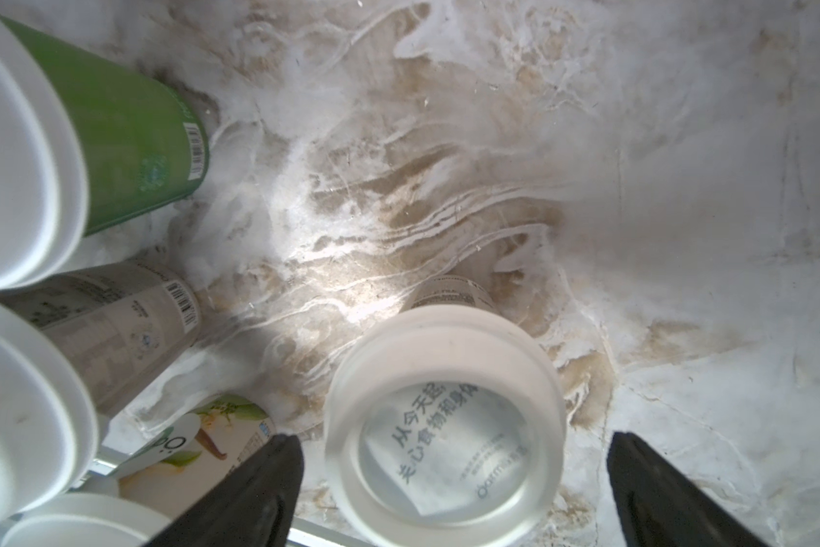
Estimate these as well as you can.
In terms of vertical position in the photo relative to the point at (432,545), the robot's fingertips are further up.
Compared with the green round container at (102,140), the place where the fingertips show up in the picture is lower.
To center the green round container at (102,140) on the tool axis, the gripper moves 10.0 centimetres left and 7.6 centimetres up.
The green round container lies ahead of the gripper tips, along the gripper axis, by 3.2 centimetres.
